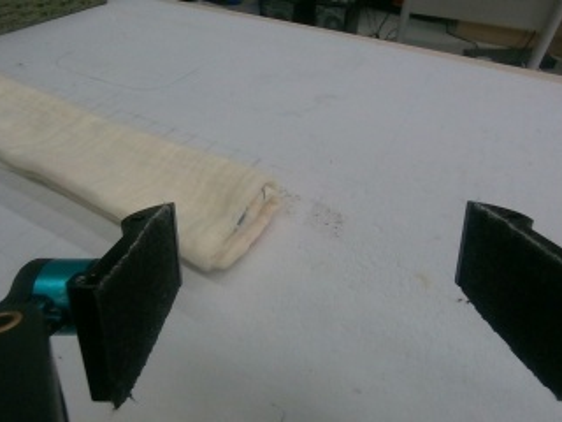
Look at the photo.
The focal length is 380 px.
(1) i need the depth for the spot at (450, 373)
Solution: Its depth is about 161 millimeters.
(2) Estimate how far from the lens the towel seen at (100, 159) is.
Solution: Its depth is about 235 millimeters.
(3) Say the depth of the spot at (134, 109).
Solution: 317 millimeters, roughly.
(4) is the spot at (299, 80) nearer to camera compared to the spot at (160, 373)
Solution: No
